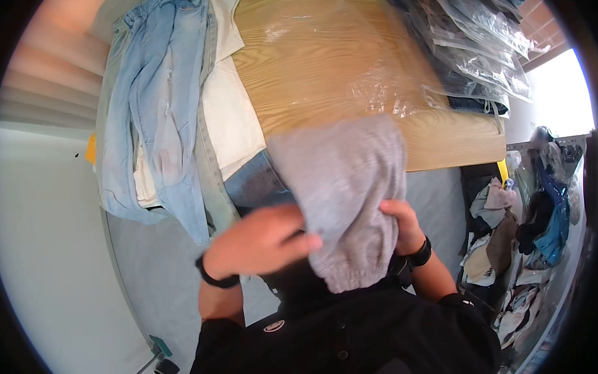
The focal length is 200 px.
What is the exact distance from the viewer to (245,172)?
350mm

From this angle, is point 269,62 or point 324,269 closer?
point 324,269

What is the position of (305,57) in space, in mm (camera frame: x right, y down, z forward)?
(13, -255, 339)

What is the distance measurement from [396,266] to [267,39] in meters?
0.491

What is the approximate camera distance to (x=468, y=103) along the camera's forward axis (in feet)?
0.975

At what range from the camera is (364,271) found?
0.237 meters

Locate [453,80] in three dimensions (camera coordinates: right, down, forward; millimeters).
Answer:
(319, -215, 276)

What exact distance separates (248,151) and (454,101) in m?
0.435

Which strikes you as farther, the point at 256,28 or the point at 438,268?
the point at 256,28

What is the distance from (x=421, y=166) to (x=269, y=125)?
0.294m

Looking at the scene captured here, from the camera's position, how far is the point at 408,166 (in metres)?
0.324

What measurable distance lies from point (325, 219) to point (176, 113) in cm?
35.4

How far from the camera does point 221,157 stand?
34.6 centimetres

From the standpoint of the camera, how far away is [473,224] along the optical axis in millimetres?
872

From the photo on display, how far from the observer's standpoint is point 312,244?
21.0cm

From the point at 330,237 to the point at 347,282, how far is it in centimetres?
7.0

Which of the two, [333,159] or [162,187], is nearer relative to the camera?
[333,159]

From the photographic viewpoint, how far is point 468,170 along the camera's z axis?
0.910m

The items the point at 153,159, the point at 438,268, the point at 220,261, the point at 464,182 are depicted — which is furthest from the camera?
the point at 464,182

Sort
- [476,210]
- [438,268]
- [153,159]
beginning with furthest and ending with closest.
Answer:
[476,210] → [153,159] → [438,268]

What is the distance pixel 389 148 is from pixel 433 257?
0.233 metres

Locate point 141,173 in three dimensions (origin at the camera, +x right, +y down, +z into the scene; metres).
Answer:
(-0.365, -0.027, 0.358)

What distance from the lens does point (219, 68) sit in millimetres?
333
